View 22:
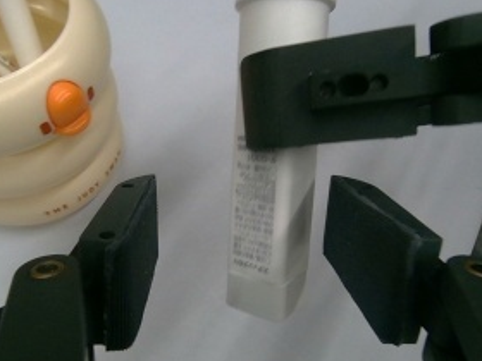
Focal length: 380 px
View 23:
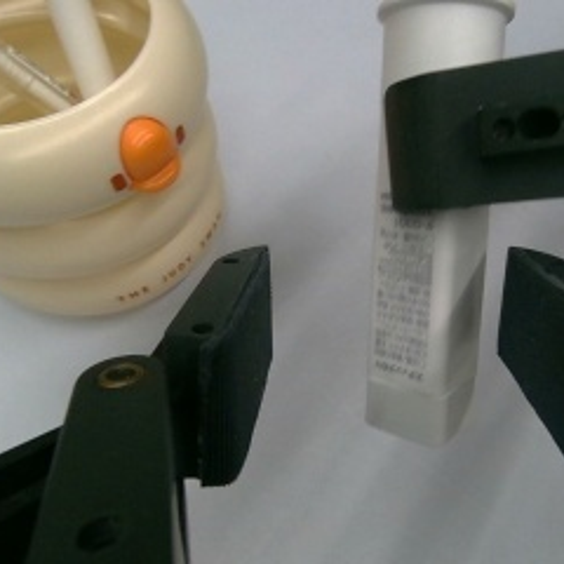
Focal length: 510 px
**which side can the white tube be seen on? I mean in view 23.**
left

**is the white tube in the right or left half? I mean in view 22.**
left

